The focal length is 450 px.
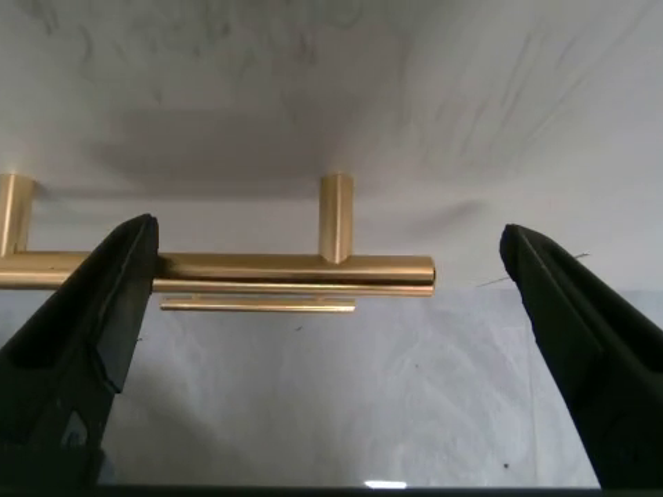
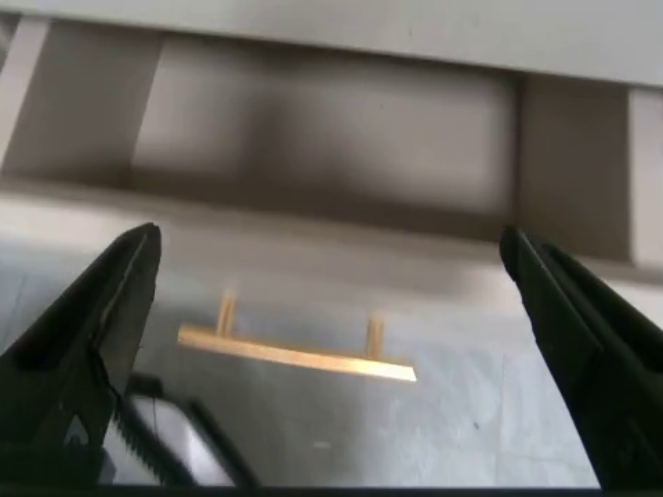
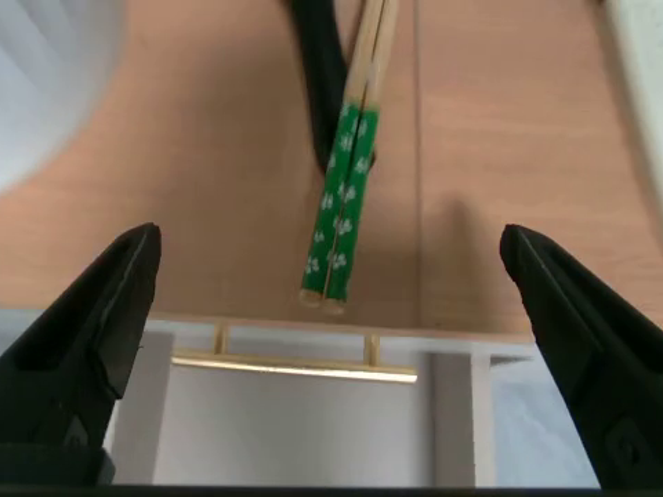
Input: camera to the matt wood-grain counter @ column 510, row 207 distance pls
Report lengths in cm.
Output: 17.7 cm
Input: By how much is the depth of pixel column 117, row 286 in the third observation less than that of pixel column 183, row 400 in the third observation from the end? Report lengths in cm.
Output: 40.2 cm
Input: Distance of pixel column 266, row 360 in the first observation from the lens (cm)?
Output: 51.3 cm
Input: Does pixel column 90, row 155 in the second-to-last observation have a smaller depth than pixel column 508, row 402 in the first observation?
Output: Yes
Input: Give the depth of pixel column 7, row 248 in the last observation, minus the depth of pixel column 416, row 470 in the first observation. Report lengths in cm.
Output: -33.8 cm
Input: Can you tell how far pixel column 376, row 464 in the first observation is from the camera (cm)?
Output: 49.8 cm
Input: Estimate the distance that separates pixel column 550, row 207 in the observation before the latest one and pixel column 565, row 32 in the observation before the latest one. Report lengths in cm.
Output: 17.5 cm
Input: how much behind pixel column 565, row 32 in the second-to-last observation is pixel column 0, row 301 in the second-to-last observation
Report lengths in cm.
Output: 51.4 cm
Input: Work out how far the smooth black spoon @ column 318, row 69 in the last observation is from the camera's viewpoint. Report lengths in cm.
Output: 18.0 cm
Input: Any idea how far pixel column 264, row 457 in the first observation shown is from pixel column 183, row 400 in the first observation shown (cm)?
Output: 11.1 cm
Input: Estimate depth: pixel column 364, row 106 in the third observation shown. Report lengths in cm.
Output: 18.0 cm
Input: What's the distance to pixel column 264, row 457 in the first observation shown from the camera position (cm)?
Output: 49.5 cm
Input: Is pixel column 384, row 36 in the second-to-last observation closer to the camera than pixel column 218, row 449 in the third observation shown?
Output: Yes
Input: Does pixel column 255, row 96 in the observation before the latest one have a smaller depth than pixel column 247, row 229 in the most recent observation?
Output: No
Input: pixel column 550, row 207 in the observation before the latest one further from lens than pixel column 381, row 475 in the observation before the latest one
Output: No
